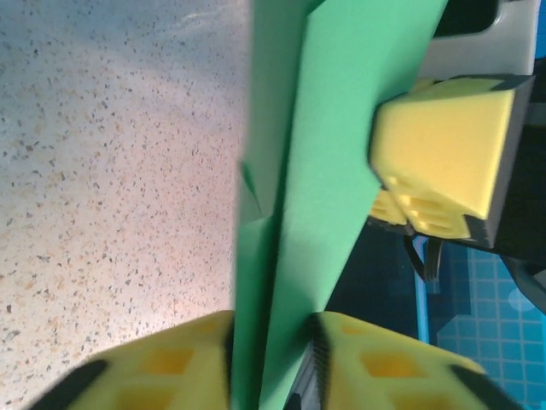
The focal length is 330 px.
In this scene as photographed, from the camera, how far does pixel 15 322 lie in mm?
151

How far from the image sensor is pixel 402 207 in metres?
0.108

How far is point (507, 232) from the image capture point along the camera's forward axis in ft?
0.423

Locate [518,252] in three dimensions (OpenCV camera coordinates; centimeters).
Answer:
(9.5, 1.9, 12.7)

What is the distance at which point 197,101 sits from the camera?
31.2 centimetres

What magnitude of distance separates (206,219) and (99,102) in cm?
14.2

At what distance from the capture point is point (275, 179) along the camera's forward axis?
6.9 cm

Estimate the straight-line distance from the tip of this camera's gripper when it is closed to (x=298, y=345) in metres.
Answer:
0.008

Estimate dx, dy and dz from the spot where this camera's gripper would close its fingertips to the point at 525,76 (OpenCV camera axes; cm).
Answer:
(7.6, -7.3, 0.7)

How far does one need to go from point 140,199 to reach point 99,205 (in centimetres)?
3.6

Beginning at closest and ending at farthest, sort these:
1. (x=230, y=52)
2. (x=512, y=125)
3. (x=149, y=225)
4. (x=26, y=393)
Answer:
(x=512, y=125) < (x=26, y=393) < (x=149, y=225) < (x=230, y=52)

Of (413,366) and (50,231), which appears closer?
(413,366)

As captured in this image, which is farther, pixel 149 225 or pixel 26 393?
pixel 149 225

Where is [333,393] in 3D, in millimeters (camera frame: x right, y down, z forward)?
(13, 41, 72)

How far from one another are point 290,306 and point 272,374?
0.021m

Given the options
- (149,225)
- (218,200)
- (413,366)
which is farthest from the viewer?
(218,200)

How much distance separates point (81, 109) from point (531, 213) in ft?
0.744

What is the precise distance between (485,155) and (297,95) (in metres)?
0.057

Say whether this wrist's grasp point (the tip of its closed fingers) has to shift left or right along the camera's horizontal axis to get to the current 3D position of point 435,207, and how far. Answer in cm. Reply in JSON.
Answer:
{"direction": "right", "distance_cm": 4.7}

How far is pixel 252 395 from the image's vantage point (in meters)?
0.085

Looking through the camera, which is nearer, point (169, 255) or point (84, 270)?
point (84, 270)

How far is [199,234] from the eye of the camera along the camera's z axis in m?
0.300

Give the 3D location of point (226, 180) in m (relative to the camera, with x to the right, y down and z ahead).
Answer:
(-0.050, -0.025, 0.355)

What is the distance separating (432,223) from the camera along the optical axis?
11.3 centimetres

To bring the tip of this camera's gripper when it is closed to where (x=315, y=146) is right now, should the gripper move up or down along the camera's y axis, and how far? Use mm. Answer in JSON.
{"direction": "up", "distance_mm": 46}

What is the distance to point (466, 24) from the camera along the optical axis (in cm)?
13.2

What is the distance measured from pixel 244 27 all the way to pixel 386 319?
0.570m
